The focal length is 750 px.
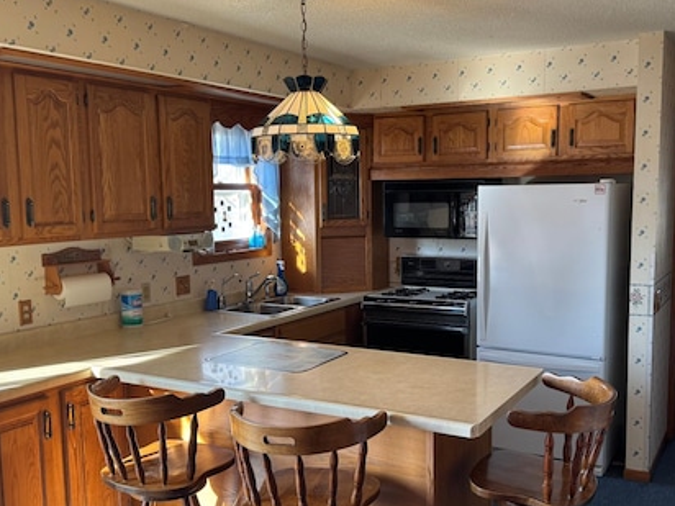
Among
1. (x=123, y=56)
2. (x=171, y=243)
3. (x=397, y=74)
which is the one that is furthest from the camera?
(x=397, y=74)

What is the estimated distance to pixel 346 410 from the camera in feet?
8.04

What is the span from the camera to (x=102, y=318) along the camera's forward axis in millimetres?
3848

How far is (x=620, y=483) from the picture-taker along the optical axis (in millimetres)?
3959

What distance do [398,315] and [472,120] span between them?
129 centimetres

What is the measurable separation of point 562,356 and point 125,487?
253 centimetres

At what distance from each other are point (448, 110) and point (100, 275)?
2.34 m

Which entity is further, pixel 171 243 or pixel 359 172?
pixel 359 172

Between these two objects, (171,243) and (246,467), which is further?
(171,243)

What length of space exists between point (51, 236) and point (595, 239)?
8.87ft

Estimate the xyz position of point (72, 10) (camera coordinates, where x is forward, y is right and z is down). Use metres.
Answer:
(3.08, -1.06, -0.97)

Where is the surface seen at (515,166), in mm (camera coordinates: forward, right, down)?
(4552, 1073, -522)

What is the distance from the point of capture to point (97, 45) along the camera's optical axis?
10.5ft

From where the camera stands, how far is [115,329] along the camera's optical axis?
3.89 metres

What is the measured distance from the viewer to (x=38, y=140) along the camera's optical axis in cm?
321

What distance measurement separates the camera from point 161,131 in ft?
12.5

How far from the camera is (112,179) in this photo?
3539mm

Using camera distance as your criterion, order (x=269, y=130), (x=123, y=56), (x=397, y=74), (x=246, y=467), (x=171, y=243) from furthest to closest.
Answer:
1. (x=397, y=74)
2. (x=171, y=243)
3. (x=123, y=56)
4. (x=269, y=130)
5. (x=246, y=467)

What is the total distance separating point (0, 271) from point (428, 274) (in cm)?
283

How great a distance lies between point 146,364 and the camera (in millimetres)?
3114

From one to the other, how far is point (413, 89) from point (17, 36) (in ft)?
8.32

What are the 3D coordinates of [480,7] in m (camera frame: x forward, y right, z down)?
(3.31, 0.62, -1.06)

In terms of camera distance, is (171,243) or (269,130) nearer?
(269,130)
